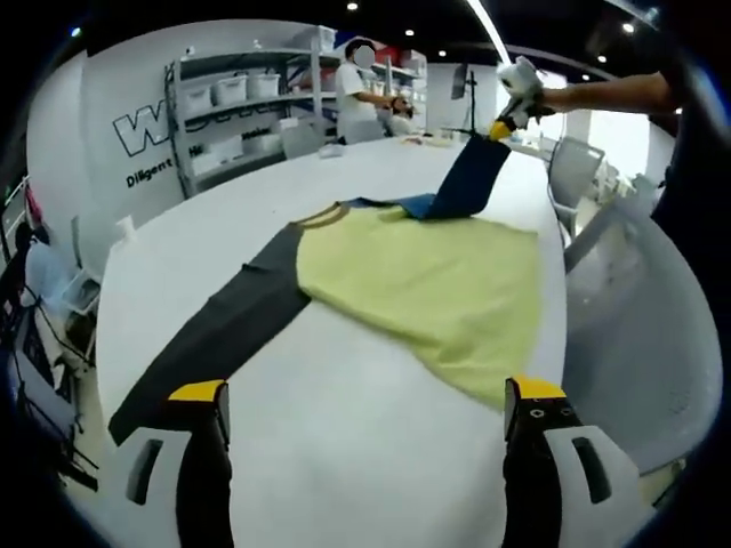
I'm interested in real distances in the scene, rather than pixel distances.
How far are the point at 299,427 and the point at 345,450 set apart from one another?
0.042 metres

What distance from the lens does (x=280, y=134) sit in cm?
200.3

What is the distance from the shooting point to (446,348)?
208 millimetres

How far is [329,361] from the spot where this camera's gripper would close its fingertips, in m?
0.103

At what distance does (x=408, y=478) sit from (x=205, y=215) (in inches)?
29.18

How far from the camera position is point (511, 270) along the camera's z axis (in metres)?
0.312

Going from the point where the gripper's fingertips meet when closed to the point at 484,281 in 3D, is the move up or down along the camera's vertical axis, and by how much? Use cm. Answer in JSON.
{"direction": "up", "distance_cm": 4.0}

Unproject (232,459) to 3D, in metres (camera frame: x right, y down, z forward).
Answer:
(-0.112, 0.152, 0.130)

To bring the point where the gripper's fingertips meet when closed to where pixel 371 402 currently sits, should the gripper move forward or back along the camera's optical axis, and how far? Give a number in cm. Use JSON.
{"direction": "forward", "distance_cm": 5.7}

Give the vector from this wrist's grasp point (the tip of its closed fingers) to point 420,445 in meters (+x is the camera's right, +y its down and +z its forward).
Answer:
(0.042, 0.081, 0.024)

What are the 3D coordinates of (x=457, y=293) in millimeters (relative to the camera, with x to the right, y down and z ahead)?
(105, 25, 276)

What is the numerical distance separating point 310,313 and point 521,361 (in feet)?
0.765

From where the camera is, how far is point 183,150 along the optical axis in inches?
62.13

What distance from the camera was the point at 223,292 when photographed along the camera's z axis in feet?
0.965

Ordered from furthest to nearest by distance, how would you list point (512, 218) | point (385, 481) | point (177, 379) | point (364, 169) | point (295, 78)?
point (295, 78)
point (364, 169)
point (512, 218)
point (177, 379)
point (385, 481)

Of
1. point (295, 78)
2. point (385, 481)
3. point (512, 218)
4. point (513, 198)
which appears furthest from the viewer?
point (295, 78)

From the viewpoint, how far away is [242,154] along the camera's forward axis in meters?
2.002

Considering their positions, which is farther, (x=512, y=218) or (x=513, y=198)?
(x=513, y=198)

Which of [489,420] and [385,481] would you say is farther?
[489,420]

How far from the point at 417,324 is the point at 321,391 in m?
0.112

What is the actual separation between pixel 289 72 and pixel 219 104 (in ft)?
4.598

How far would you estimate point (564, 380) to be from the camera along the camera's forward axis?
170 mm

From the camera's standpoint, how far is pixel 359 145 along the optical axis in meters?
1.384

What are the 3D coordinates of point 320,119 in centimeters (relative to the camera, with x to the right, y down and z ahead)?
(-54.5, -169.9, 225.0)

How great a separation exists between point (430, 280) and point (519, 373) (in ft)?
0.522

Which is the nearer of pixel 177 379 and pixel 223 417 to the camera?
pixel 223 417

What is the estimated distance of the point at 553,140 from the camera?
11.230ft
